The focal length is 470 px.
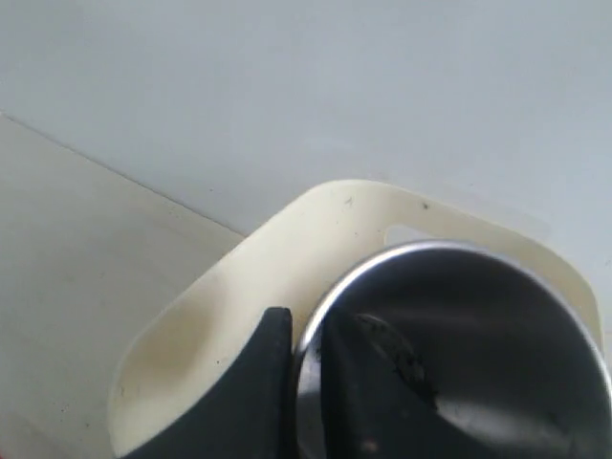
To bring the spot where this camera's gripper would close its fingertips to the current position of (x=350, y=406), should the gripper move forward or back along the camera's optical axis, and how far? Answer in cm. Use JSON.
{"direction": "back", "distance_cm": 4.6}

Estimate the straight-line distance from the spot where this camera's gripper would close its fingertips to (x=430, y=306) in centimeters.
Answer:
4.8

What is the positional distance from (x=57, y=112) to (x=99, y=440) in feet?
1.317

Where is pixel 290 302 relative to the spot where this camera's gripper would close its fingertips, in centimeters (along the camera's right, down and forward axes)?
(-1.1, 3.1, 21.4)

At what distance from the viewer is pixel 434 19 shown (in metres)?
0.316

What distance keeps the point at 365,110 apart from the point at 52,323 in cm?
29.2

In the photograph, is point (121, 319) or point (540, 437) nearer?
point (540, 437)

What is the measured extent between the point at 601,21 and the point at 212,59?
292mm

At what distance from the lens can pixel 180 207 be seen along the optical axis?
20.24 inches

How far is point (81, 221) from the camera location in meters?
0.472

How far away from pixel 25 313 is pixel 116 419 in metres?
0.258

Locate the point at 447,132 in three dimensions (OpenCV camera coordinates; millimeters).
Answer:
(104, -58, 343)

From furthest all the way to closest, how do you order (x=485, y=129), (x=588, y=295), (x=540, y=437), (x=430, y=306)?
(x=485, y=129)
(x=588, y=295)
(x=430, y=306)
(x=540, y=437)

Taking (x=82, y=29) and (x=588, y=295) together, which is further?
(x=82, y=29)

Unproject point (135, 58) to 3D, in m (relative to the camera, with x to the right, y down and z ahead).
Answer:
(-0.165, -0.149, 0.464)

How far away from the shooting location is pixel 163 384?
0.693ft

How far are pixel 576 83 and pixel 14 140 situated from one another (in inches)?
23.30

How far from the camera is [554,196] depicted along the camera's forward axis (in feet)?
1.069

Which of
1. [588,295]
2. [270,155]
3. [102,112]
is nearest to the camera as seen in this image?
[588,295]

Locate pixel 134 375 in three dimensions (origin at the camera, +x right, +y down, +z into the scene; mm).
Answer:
(-65, 63, 183)

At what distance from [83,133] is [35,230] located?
0.148m

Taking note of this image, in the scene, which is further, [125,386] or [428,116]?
[428,116]

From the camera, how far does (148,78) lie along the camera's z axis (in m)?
0.466

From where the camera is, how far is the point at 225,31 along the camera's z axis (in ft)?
1.317

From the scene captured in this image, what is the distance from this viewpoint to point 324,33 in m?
0.359

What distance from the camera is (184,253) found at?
1.485 ft

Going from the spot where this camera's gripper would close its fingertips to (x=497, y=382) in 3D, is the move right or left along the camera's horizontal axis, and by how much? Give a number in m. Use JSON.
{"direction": "right", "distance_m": 0.055}
